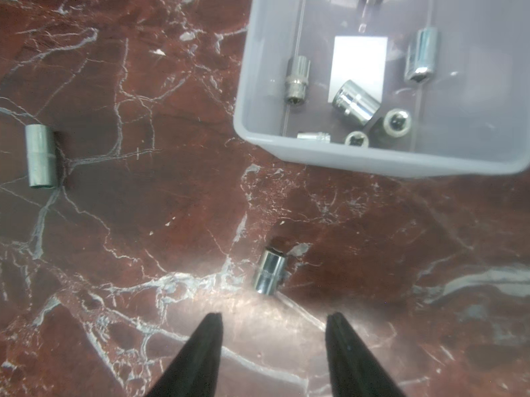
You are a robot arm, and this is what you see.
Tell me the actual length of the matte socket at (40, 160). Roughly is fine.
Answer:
Around 5 cm.
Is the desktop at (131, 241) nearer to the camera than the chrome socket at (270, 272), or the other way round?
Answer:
The chrome socket.
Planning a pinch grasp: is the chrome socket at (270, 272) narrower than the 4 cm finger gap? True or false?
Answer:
True.
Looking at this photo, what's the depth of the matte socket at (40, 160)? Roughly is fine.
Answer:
Around 18 cm.
